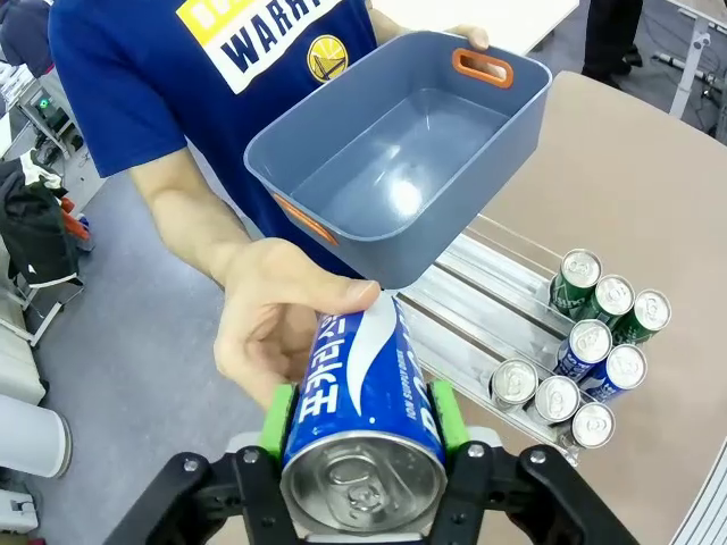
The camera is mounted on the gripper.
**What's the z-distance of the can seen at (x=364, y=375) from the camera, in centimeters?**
12.4 centimeters.

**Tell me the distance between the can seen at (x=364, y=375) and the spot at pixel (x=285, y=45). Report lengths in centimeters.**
43.7 centimeters.

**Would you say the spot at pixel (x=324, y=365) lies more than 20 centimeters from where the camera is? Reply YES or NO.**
NO.

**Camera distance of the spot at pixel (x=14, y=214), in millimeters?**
1500 millimeters.

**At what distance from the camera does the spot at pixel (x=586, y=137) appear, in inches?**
27.0 inches.

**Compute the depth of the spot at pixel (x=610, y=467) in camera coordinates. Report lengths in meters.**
0.450 meters.

